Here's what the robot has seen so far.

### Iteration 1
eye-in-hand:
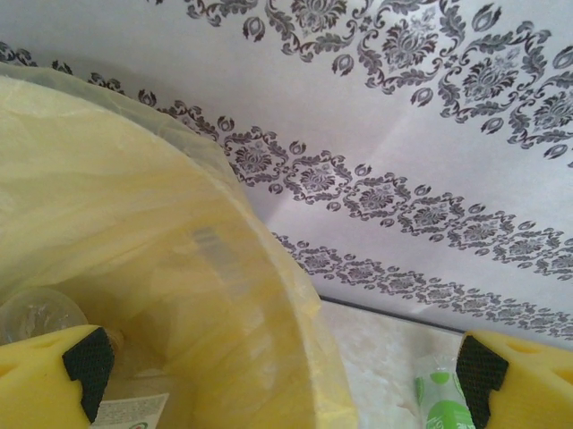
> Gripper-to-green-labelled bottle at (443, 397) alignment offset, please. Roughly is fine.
right 19 centimeters / down 30 centimeters

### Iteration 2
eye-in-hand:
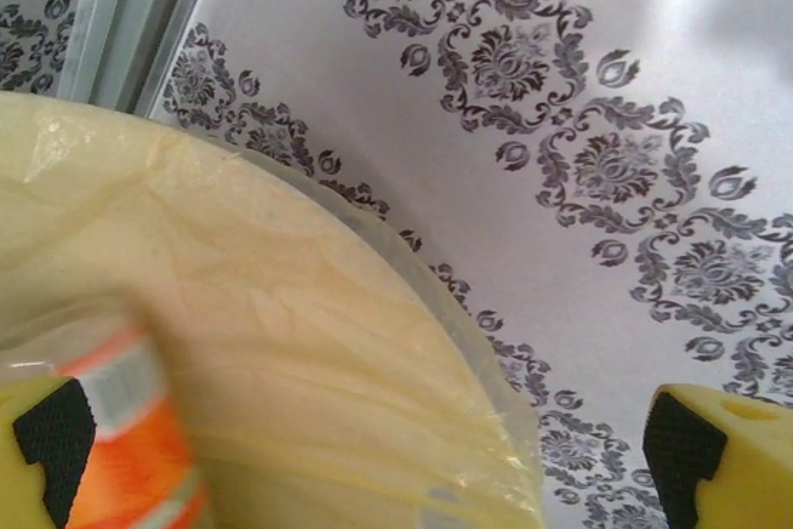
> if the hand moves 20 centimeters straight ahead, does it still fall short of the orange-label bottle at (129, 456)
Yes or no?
no
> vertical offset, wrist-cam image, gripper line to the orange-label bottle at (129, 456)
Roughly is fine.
down 10 centimeters
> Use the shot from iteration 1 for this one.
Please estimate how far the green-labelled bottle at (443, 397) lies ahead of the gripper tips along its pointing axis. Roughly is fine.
about 21 centimeters
